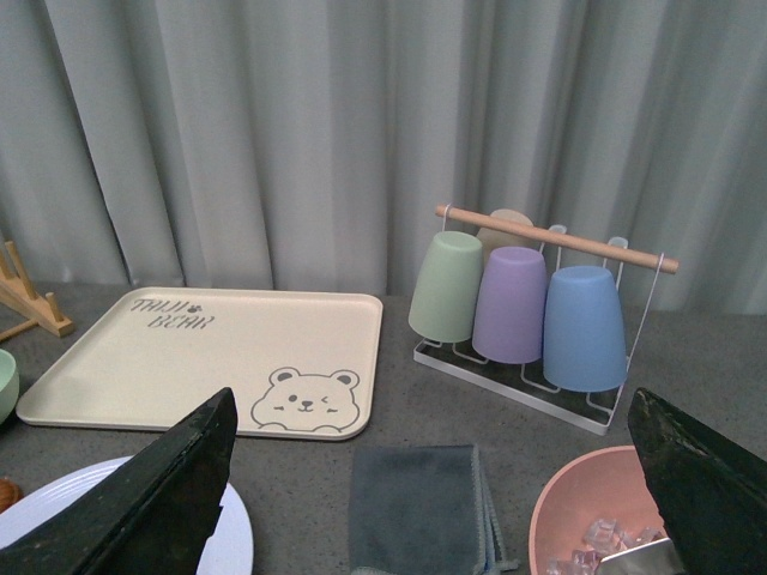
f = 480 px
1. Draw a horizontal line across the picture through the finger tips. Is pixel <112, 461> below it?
Yes
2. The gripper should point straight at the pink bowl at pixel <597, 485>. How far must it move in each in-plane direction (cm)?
Right 15.0 cm, down 23.1 cm
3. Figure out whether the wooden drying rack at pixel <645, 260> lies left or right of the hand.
Right
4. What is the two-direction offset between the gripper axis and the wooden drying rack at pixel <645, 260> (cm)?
Right 23.7 cm, down 12.7 cm
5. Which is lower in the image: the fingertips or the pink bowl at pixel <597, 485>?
The pink bowl at pixel <597, 485>
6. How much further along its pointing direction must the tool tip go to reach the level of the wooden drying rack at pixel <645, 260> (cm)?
32.7 cm
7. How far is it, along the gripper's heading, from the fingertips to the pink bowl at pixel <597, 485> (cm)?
15.8 cm
